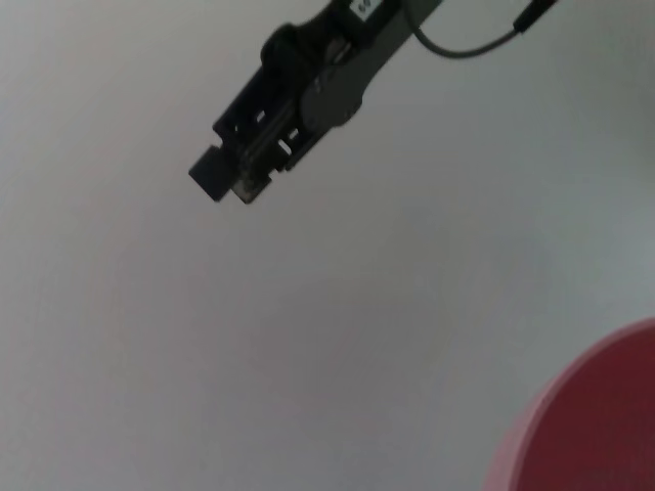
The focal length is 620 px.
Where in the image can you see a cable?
(461, 54)

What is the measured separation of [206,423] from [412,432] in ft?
0.467

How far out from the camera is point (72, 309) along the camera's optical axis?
0.406m

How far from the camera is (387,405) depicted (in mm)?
437

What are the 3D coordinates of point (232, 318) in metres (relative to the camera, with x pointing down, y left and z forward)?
(0.049, 0.060, 0.429)

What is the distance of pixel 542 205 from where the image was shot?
579mm

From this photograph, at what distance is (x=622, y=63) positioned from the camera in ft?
2.318

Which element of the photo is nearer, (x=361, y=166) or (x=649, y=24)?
(x=361, y=166)

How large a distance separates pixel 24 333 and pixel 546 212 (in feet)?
1.449

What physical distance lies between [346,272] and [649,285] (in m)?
0.304

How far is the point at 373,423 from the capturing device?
42.7cm

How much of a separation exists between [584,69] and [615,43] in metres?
0.078

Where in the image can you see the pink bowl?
[594, 430]

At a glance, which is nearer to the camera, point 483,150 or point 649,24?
point 483,150

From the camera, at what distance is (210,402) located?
0.403 metres

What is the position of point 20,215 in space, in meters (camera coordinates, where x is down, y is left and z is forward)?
(-0.022, 0.202, 0.425)

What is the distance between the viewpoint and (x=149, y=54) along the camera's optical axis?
49.8 centimetres

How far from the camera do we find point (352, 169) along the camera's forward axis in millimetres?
511

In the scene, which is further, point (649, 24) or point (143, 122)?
point (649, 24)
